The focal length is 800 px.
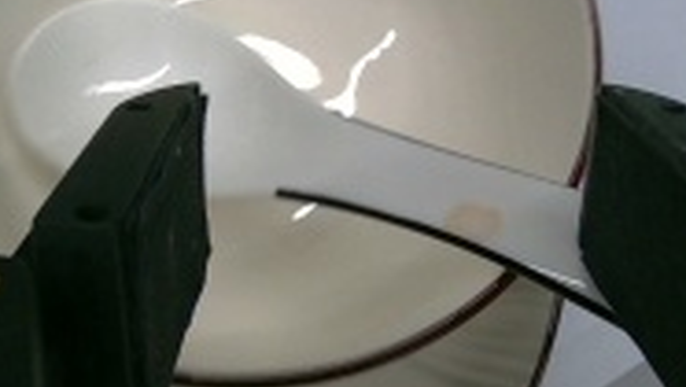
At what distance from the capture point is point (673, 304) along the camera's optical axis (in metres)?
0.084

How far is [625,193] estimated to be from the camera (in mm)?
92

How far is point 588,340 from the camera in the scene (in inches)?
7.29

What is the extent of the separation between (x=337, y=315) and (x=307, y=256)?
1.4 cm

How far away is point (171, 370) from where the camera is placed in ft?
0.287

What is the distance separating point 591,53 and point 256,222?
8.2cm

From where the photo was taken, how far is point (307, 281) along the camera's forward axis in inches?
6.86

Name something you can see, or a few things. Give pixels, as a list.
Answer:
- white spoon [171, 68]

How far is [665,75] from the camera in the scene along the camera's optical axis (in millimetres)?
209

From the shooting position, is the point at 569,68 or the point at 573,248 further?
the point at 569,68

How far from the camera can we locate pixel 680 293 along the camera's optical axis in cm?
8.2

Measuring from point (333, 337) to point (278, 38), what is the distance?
0.221 feet

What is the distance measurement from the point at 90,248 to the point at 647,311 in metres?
0.059

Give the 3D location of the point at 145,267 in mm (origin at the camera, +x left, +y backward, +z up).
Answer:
(19, -78, -7)

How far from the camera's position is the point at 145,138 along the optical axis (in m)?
0.090

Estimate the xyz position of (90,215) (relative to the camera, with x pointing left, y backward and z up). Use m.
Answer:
(0.024, -0.076, -0.002)
